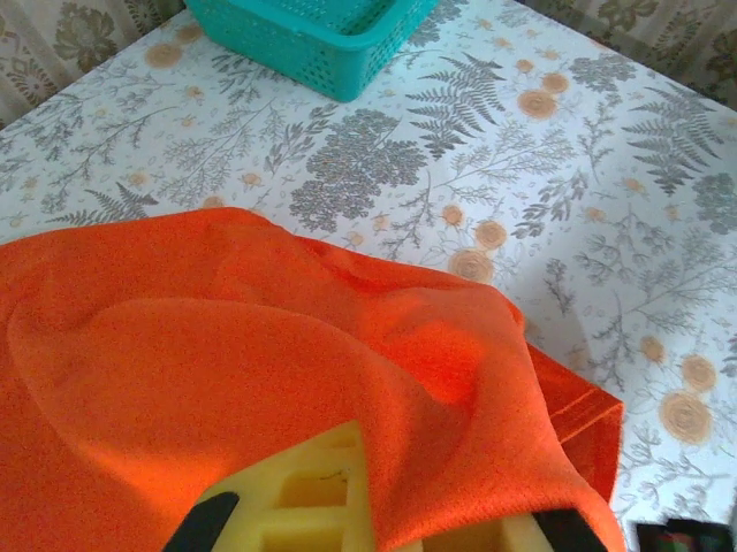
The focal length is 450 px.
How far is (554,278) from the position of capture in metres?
0.39

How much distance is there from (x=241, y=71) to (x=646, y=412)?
1.646ft

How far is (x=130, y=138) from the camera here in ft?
1.44

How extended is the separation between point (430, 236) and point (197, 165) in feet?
0.76

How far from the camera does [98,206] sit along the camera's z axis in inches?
15.96

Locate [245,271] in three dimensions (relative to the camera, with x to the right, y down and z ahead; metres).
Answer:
(-0.100, -0.004, 0.355)

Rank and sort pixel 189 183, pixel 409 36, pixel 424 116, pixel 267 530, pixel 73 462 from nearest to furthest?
pixel 267 530, pixel 73 462, pixel 189 183, pixel 424 116, pixel 409 36

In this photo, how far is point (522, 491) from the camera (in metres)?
0.06

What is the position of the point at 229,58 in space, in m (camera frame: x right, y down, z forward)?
(-0.157, -0.240, 0.489)

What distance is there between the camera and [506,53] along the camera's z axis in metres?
0.51

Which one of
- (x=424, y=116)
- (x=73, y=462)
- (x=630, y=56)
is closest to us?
(x=73, y=462)

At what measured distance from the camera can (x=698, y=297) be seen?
39.1 centimetres

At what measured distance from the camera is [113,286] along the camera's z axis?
35.6 centimetres

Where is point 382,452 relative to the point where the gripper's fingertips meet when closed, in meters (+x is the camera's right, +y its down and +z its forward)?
(0.000, -0.005, -0.019)

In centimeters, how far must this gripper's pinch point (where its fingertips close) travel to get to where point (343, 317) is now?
23.4

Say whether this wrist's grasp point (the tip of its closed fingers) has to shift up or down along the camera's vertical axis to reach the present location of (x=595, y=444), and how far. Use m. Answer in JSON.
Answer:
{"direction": "down", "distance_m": 0.086}

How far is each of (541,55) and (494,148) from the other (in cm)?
15.5

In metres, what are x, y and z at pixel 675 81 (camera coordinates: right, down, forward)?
(0.377, -0.244, 0.552)

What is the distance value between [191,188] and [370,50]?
205 millimetres

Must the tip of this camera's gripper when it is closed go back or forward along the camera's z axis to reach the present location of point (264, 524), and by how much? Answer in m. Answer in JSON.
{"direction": "back", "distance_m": 0.036}

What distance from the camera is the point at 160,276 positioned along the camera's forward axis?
0.36 m

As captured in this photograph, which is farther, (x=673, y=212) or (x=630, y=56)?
(x=630, y=56)

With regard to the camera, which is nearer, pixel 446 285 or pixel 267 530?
pixel 267 530

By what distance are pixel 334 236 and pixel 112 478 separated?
0.24m

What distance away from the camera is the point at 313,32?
1.180 feet

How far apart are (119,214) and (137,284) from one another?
8.8 cm

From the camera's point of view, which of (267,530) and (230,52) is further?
(230,52)
